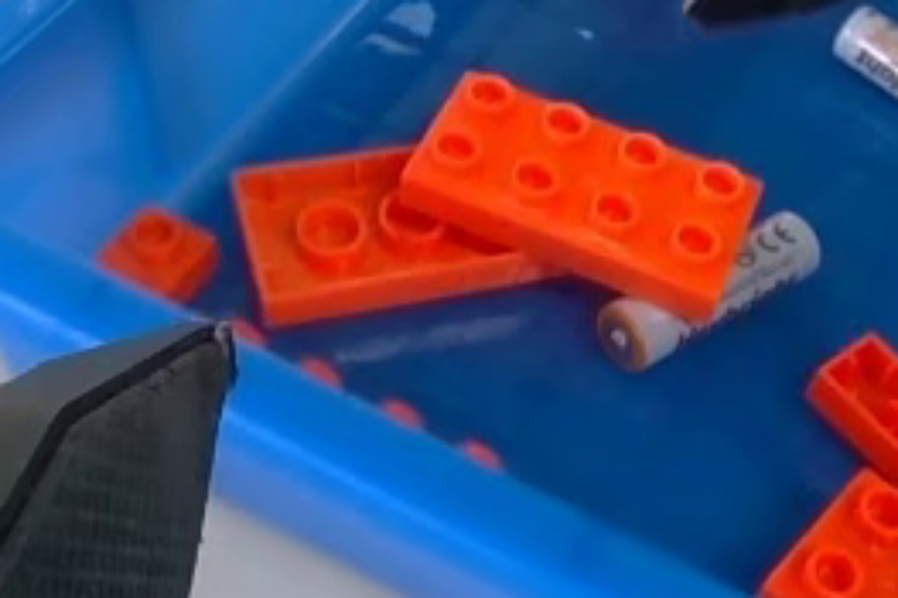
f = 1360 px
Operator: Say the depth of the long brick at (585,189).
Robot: Roughly 23.4 cm from the viewpoint.
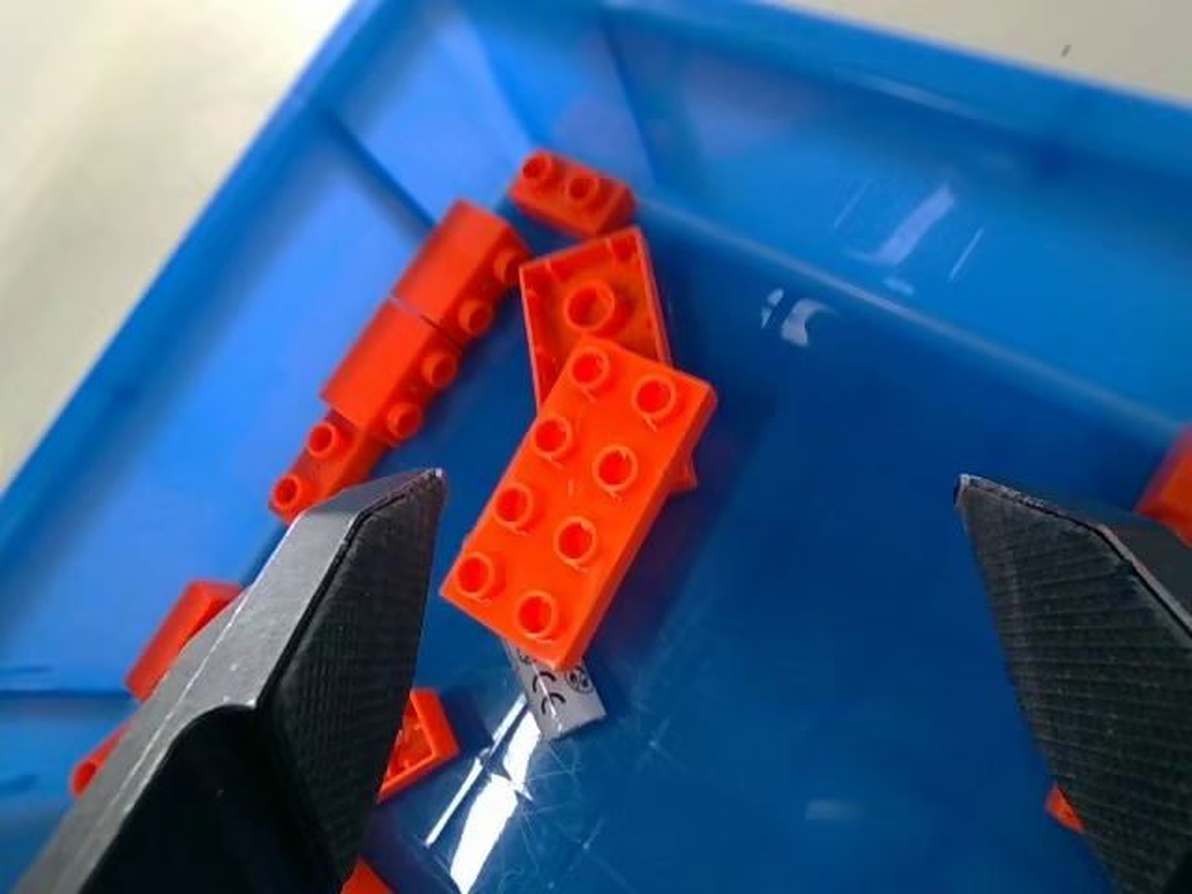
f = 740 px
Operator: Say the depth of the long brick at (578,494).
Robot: Roughly 14.2 cm from the viewpoint.
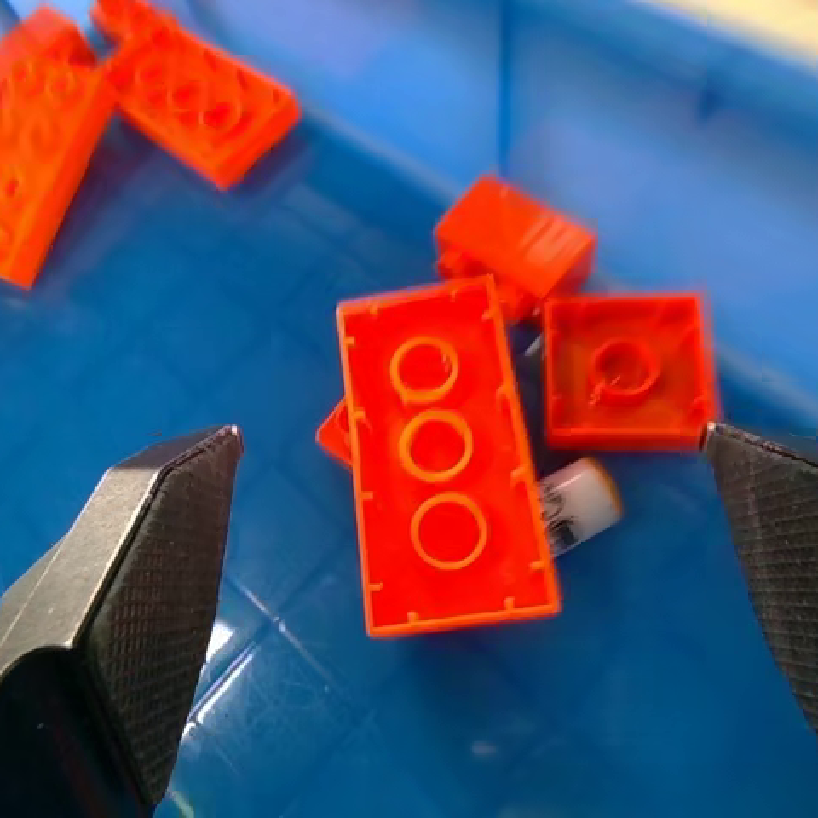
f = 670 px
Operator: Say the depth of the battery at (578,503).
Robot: Roughly 13.3 cm from the viewpoint.
